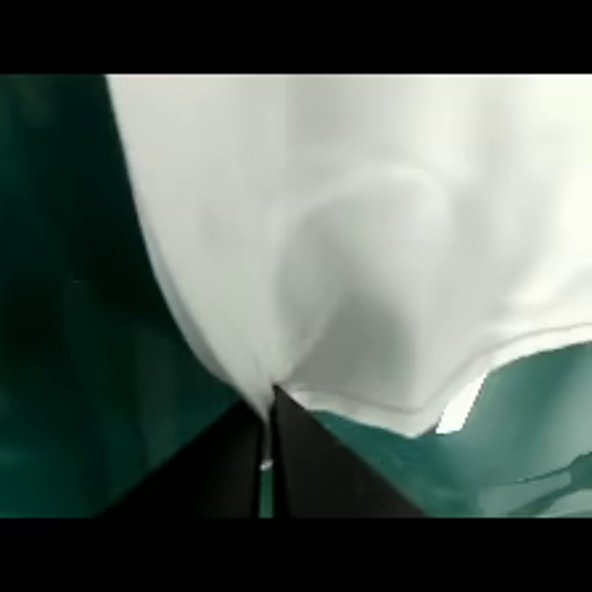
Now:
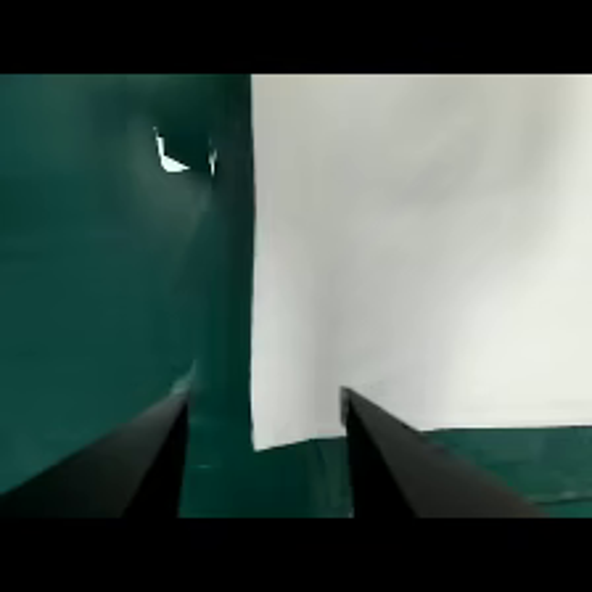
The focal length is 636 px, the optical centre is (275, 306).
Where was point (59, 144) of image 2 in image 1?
out of view
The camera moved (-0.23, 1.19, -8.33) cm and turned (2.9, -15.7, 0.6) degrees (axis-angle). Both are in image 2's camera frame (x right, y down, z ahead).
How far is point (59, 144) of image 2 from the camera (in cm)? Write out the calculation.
Match in image 1: out of view, so can't triangulate
Estimated depth ≈ 20.9 cm
